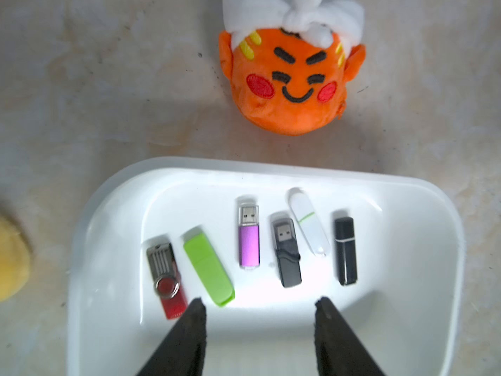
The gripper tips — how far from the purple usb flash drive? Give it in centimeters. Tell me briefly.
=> Roughly 9 centimetres.
